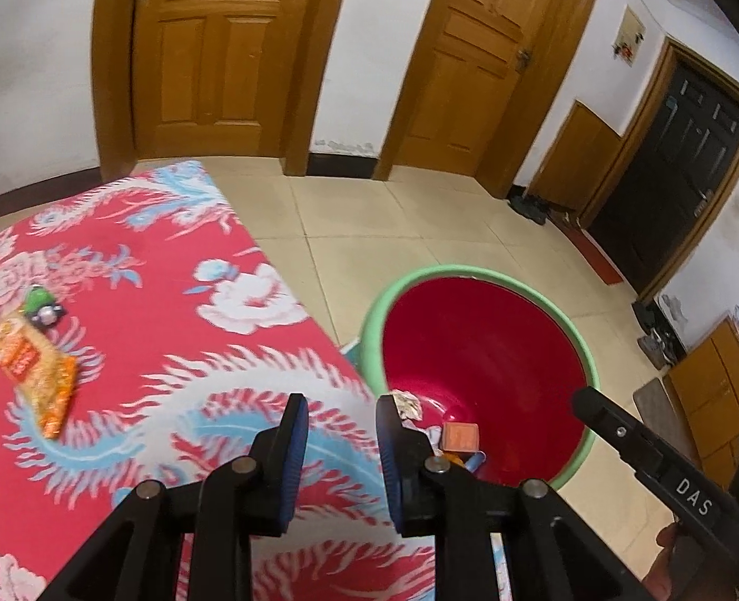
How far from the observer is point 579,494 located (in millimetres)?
735

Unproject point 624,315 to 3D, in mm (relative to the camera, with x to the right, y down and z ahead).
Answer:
(1624, 62, 1580)

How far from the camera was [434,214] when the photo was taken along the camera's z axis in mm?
1527

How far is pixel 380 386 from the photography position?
0.22m

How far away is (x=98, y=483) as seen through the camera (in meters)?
0.10

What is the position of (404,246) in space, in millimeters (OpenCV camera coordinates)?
(139, -214, 1273)

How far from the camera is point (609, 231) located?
2.08 m

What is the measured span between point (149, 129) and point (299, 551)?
1.76 metres

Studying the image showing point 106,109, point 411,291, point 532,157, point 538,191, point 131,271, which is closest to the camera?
point 131,271

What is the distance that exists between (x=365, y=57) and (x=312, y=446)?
1.43m

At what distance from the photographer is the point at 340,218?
1.28 meters

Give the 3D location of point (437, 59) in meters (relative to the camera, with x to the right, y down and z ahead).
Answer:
(0.378, -1.265, 1.328)

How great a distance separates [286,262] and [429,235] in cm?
64.9

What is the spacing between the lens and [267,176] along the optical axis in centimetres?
136.9

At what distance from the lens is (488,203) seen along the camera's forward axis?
6.051ft

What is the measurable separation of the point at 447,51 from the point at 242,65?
1.02 metres

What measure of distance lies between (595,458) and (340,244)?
1231 millimetres

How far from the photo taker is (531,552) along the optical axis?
0.154 feet

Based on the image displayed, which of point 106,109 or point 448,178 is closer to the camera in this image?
point 106,109

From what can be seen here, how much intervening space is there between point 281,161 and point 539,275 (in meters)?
1.39

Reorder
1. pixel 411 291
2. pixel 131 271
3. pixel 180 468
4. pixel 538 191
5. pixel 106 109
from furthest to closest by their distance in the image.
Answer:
pixel 538 191 → pixel 106 109 → pixel 411 291 → pixel 131 271 → pixel 180 468

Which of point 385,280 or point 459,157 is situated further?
point 459,157

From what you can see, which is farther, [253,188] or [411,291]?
[253,188]
